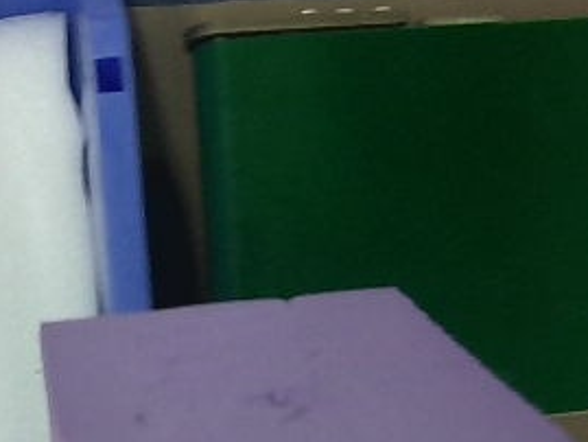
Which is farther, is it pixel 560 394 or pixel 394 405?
pixel 560 394

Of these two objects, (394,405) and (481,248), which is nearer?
(394,405)

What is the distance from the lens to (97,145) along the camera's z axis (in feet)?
1.015

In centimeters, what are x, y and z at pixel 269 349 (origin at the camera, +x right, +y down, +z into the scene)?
(-0.3, 1.7, 13.8)

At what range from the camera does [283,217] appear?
371 millimetres

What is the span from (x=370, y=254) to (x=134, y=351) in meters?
0.243

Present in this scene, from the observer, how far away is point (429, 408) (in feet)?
0.401

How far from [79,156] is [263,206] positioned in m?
0.082

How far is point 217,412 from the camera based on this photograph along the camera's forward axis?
0.120 metres

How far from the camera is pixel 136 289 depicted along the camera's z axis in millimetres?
296

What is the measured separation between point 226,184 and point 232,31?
0.055 m

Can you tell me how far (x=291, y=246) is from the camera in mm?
370

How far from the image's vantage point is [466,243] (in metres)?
0.382

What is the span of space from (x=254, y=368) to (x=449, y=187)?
0.262 m

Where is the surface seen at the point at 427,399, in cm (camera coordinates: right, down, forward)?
(1.6, 2.2, 12.4)

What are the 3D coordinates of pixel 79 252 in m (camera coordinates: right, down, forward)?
(-0.084, 0.012, 0.395)

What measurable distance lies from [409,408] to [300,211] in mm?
252

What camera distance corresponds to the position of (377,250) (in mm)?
376

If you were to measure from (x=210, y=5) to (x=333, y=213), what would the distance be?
130mm

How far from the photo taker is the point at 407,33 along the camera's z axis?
15.25 inches
